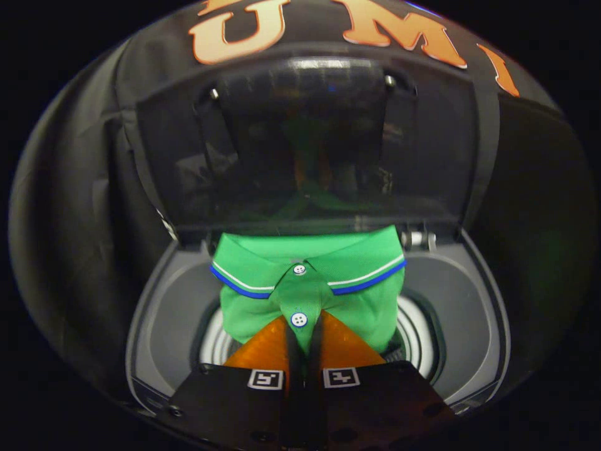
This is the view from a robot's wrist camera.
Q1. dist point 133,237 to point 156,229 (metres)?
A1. That's roughly 0.110 metres.

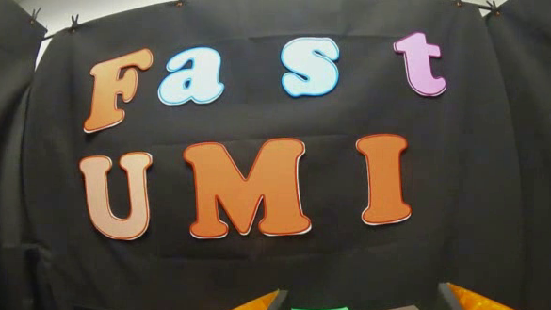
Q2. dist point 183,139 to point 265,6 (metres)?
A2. That's roughly 0.668 metres.

